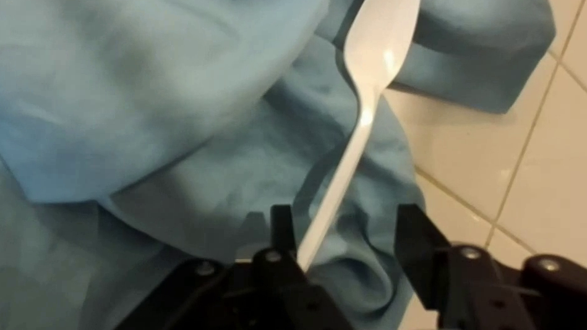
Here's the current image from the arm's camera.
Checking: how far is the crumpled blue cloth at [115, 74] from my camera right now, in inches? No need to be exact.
approximately 4 in
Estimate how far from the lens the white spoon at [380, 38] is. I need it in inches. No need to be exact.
approximately 7 in
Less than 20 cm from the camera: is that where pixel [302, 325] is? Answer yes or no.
yes
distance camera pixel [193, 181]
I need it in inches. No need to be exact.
approximately 6 in
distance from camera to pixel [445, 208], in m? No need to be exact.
approximately 0.25 m
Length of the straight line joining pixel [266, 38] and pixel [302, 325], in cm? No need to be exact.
approximately 8 cm
